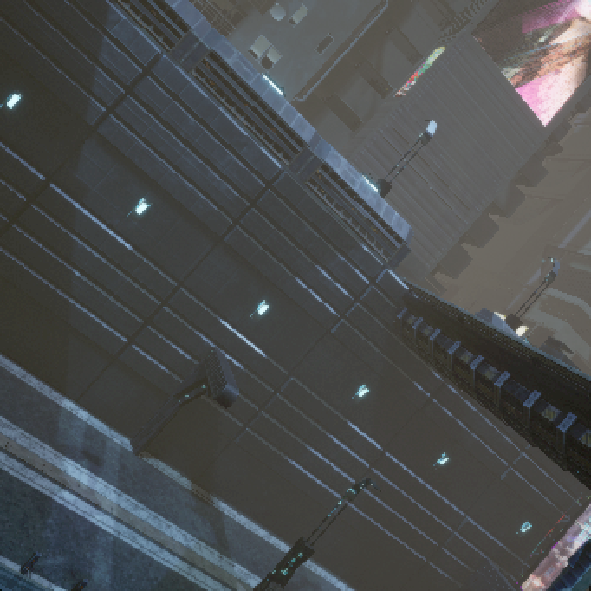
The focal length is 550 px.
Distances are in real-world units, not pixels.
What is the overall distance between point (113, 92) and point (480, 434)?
71.3 ft

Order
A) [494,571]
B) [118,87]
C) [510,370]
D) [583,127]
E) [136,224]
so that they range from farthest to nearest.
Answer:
[583,127] → [494,571] → [136,224] → [118,87] → [510,370]

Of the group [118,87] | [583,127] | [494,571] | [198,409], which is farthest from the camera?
[583,127]

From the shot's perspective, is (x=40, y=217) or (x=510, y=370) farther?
(x=40, y=217)

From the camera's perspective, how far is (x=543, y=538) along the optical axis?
2993cm

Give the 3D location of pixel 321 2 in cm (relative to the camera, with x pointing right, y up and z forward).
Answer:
(154, 1751, 3144)

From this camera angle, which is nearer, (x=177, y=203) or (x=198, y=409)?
(x=177, y=203)

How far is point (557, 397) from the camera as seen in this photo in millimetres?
15333

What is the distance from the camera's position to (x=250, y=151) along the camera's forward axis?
66.9ft

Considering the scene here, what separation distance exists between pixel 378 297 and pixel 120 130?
478 inches

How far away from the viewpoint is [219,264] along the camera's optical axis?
21.5 meters

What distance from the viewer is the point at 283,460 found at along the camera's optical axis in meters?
24.3

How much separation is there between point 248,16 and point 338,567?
29.2 meters

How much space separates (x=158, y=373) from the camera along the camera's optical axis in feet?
71.6

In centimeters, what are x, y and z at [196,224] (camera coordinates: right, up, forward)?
(-375, 279, 2082)

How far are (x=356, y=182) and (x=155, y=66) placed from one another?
29.6ft

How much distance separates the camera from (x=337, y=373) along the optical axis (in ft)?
79.3

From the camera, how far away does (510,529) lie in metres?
29.2

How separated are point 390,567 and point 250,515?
7831mm

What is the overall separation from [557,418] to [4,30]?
20292mm

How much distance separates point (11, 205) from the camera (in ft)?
61.6

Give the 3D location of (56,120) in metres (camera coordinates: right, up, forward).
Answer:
(-8.27, 6.12, 18.56)
